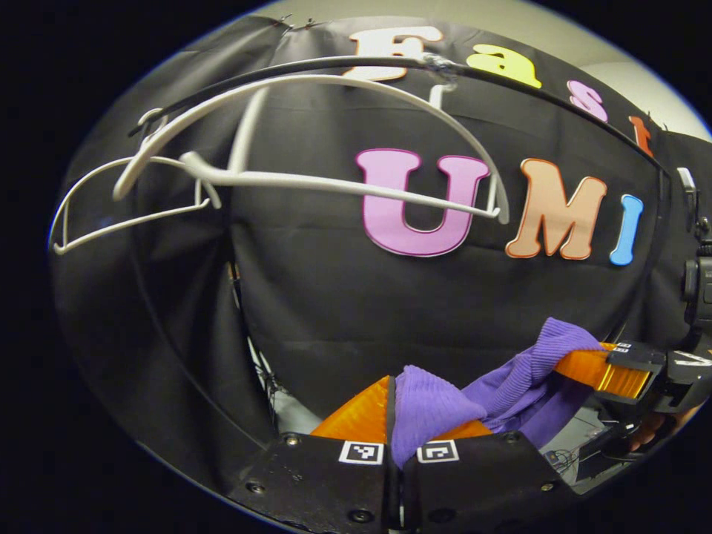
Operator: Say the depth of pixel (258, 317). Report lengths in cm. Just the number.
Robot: 63.4
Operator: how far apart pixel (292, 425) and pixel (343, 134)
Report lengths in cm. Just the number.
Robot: 124.9
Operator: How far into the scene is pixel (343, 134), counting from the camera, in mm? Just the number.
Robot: 496
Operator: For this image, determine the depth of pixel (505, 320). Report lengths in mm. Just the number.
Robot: 553
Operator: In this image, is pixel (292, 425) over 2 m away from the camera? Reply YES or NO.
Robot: NO
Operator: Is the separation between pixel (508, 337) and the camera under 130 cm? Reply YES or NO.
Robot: YES
